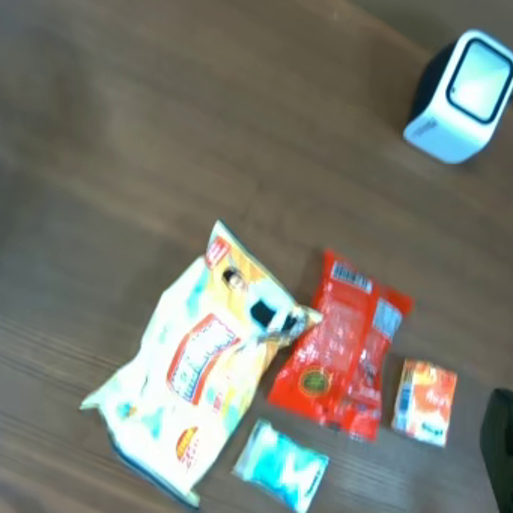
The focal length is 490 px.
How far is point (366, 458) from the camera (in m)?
0.486
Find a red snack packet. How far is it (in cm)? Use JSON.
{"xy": [325, 390], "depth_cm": 45.7}
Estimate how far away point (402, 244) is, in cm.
55.4
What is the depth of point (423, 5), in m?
0.584
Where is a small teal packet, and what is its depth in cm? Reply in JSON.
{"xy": [283, 467], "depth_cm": 42.2}
